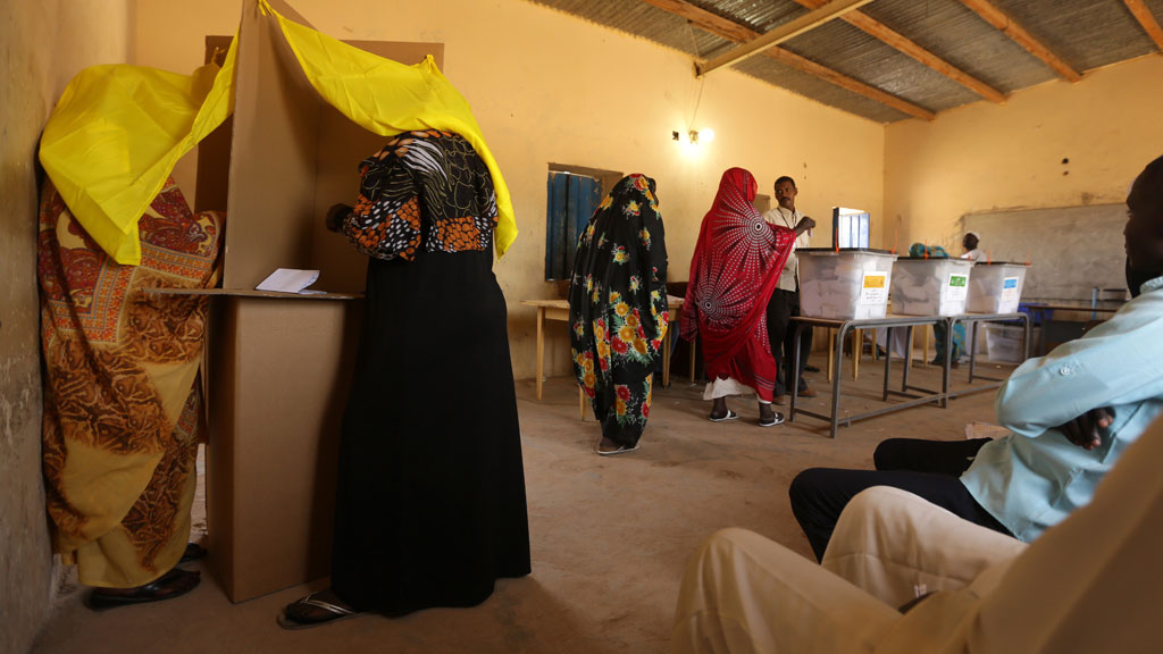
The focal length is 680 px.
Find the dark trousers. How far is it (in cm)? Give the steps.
Pixel: (889, 471)
Opposite edges: (792, 502), (987, 441)
Apparent size = √((987 − 792)² + (502 − 441)²) = 204 px
True size ≈ 47.6 cm
Distance = focal length × true size ÷ apparent size = 680 × 47.6 ÷ 204 = 158.7 cm
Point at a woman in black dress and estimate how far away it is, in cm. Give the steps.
Pixel: (404, 403)
Opposite edges: (419, 609), (433, 131)
Apparent size = √((433 − 419)² + (609 − 131)²) = 478 px
True size ≈ 120.5 cm
Distance = focal length × true size ÷ apparent size = 680 × 120.5 ÷ 478 = 171.4 cm
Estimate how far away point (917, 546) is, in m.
1.03
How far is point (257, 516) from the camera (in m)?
1.76
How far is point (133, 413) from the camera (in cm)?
160.1
